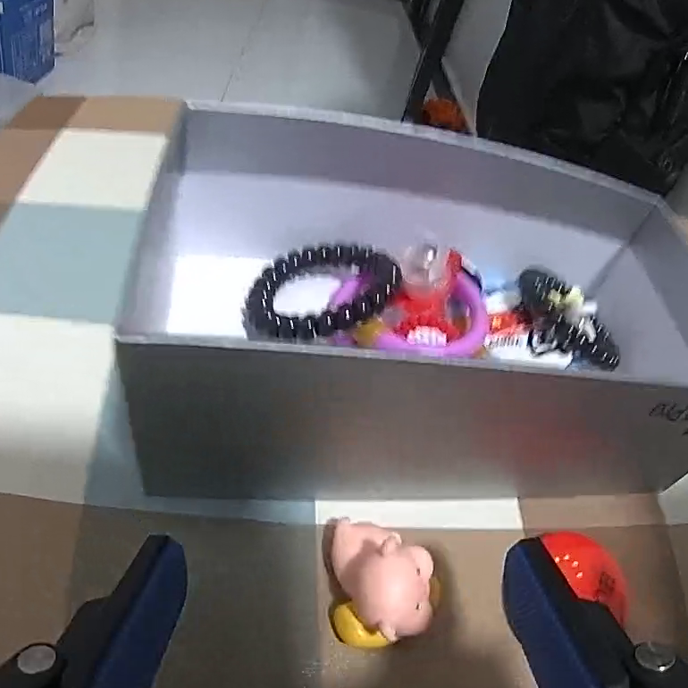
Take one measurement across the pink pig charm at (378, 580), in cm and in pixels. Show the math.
Real size ~ 2.3 cm
Opposite edges: (336, 580), (430, 581)
Apparent size = sqrt((430 - 336)**2 + (581 - 580)**2) = 94 px
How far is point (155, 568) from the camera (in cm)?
9.6
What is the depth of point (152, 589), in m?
0.091
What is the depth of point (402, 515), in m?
0.152
